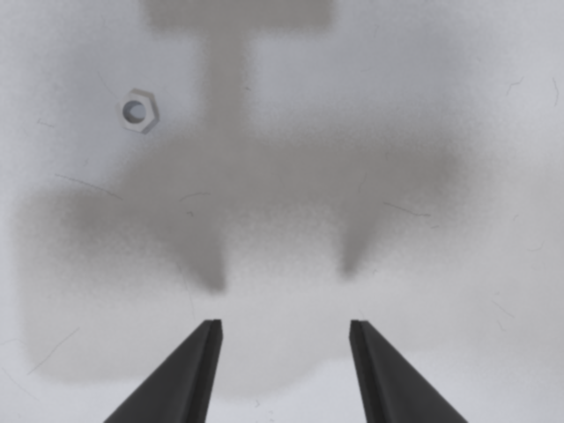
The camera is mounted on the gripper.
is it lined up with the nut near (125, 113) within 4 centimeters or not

No

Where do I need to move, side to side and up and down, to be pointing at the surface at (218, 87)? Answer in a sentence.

Correction is 2.0 centimeters to the left and 5.8 centimeters up.

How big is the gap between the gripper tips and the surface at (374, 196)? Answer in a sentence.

I'd put it at 4.8 centimeters.

